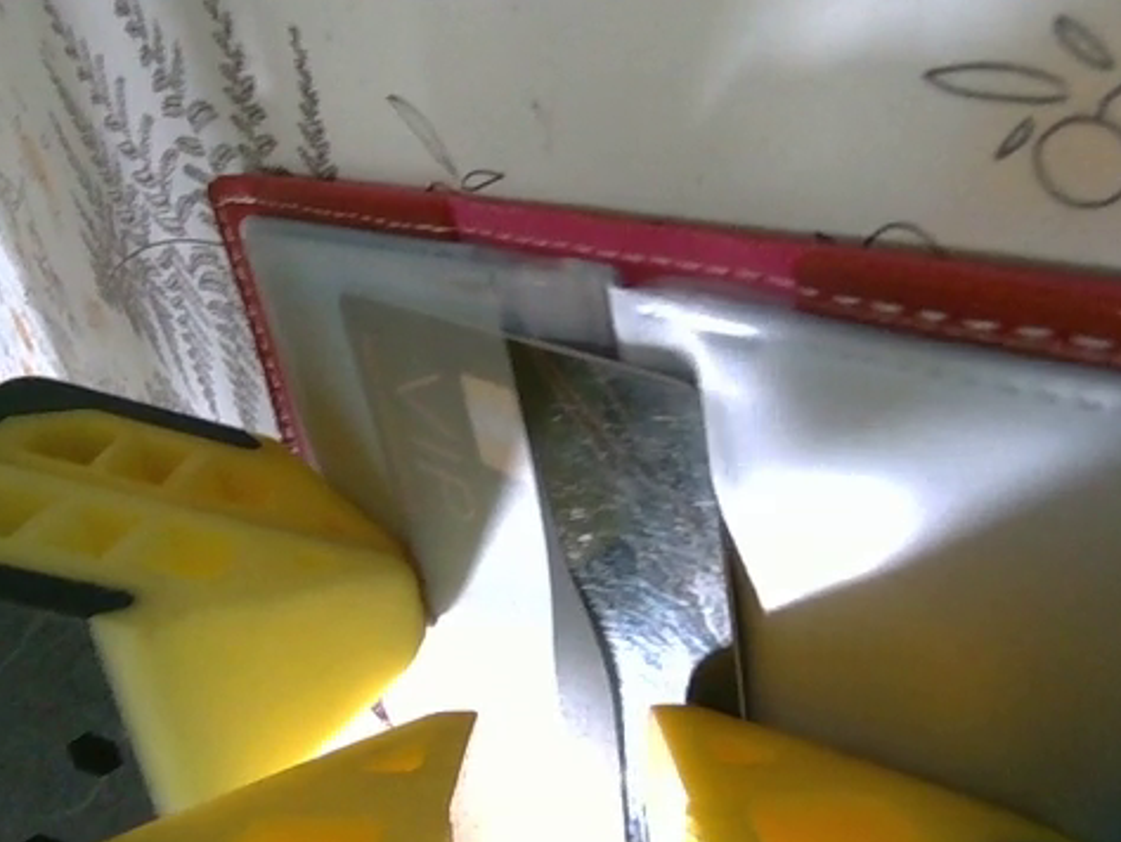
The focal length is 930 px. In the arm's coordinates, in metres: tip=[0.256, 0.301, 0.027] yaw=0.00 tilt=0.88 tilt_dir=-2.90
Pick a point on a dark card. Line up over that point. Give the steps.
Dark card: pixel (608, 519)
Where the gripper would land: (643, 690)
Gap right in the picture ≈ -0.006 m
Gap up in the picture ≈ 0.021 m
Picture right, in the arm's axes = (cos(yaw), sin(yaw)) = (cos(0.00), sin(0.00)) = (1.000, 0.000)
Picture up, in the arm's axes = (-sin(yaw), cos(yaw)) = (0.000, 1.000)
Move = gap right · picture right + gap up · picture up = -0.006 · (1.000, 0.000) + 0.021 · (0.000, 1.000) = (-0.006, 0.021) m
Goal = tip + move = (0.256, 0.301) + (-0.006, 0.021) = (0.250, 0.322) m
Distance to move = √((-0.006)² + 0.021²) = 0.022 m
Lined up to begin with (within 0.02 m)? 0.022 ≥ 0.02, so no
